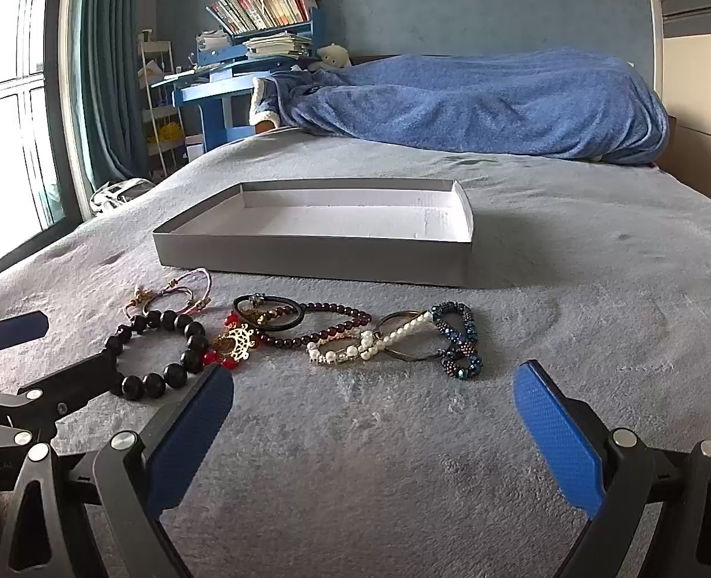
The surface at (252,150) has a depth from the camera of 80.3 centimeters.
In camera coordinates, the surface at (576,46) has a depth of 120.2 centimeters.
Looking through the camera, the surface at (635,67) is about 113.5 centimeters away.
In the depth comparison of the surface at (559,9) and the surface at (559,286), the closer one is the surface at (559,286).
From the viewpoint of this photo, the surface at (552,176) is 59.5 centimeters away.
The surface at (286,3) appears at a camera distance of 133.3 centimeters.
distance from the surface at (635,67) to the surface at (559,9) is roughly 53.2 centimeters
